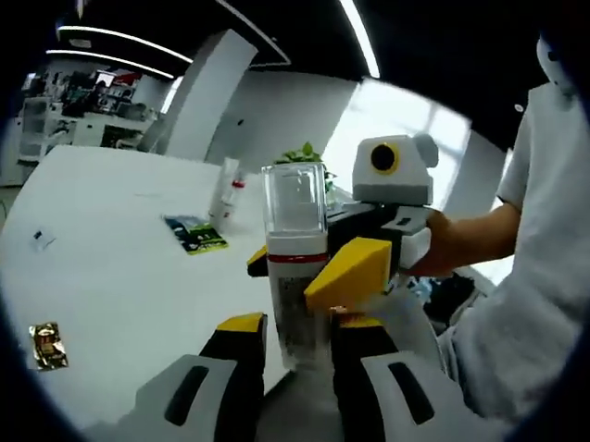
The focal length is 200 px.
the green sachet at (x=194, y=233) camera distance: 41 cm
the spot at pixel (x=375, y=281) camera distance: 8 cm
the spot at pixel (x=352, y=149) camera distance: 240 cm
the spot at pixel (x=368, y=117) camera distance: 227 cm
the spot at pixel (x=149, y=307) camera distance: 20 cm
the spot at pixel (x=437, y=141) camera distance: 187 cm
